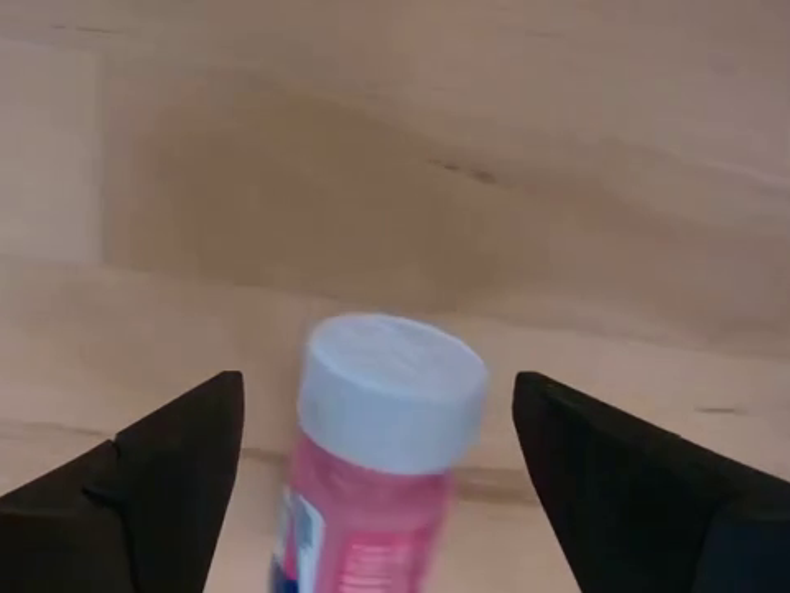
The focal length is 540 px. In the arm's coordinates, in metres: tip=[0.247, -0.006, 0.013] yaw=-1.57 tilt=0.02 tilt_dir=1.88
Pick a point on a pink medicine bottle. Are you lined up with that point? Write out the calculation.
Pink medicine bottle: at (381, 480)
Where the gripper would land: (386, 390)
Gap right in the picture ≈ -0.003 m
Gap up in the picture ≈ -0.003 m
Picture right, in the arm's axes = (cos(yaw), sin(yaw)) = (cos(-1.57), sin(-1.57)) = (0.001, -1.000)
Picture up, in the arm's axes = (-sin(yaw), cos(yaw)) = (1.000, 0.001)
Move = gap right * picture right + gap up * picture up = -0.003 * (0.001, -1.000) + (-0.003) * (1.000, 0.001) = (-0.003, 0.003) m
New position = tip + move = (0.247, -0.006) + (-0.003, 0.003) = (0.244, -0.003) m
Length of the move = sqrt((-0.003)^2 + 0.003^2) = 0.004 m
Lined up (within 0.02 m)? 0.004 < 0.02, so yes
